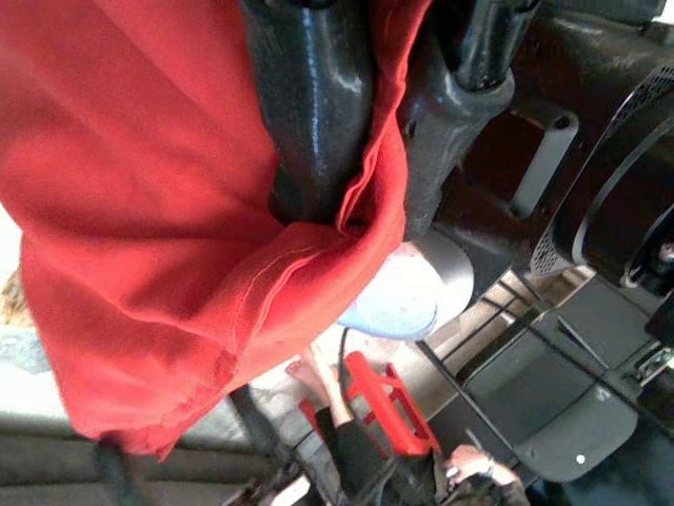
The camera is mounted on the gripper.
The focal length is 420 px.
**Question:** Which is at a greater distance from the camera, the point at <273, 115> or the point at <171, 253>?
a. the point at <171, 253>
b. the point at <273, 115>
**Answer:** a.

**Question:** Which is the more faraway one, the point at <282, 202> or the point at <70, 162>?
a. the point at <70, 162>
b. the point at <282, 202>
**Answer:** a.

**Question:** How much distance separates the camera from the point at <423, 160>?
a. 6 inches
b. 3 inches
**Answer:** b.

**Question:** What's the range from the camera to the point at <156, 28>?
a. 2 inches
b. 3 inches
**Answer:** b.

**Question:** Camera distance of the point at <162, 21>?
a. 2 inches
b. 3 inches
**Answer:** b.

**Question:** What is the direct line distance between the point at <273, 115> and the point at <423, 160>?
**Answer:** 1 inch

